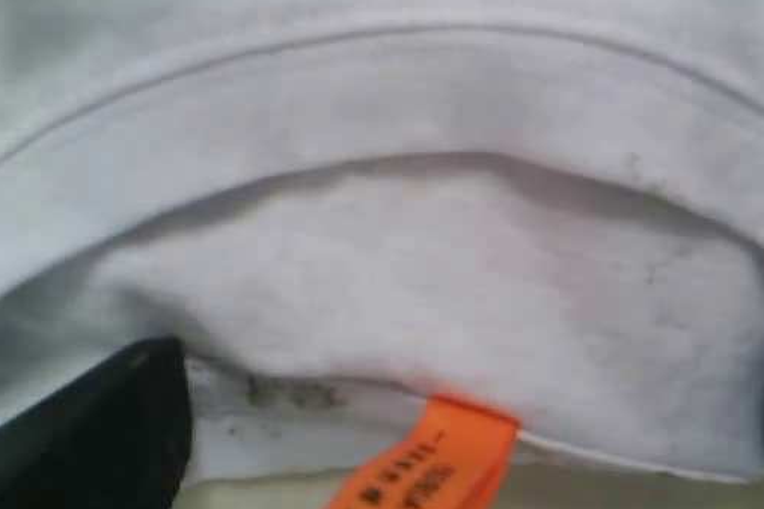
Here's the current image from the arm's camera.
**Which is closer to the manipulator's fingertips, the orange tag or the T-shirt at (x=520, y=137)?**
orange tag

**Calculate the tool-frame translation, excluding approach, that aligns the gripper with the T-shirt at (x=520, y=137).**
0.2 inches right, 1.6 inches up

